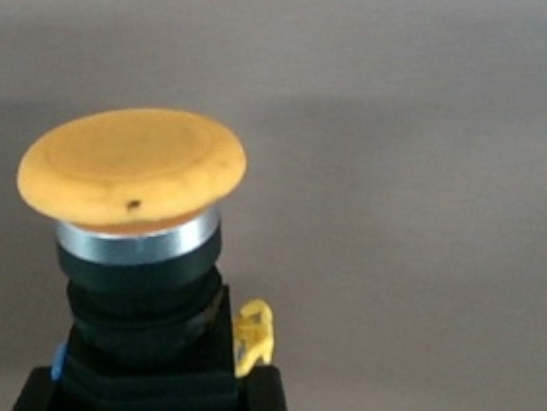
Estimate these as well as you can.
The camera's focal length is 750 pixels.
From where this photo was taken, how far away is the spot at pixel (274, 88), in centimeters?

Roughly 21.0 centimeters.

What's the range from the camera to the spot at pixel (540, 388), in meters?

Roughly 0.243 meters.

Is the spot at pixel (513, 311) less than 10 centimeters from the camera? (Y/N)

N.

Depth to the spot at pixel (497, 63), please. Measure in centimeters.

Roughly 21.1 centimeters.

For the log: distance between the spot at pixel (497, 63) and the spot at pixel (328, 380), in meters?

Roughly 0.107 meters.

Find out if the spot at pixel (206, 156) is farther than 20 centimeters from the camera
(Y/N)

N.

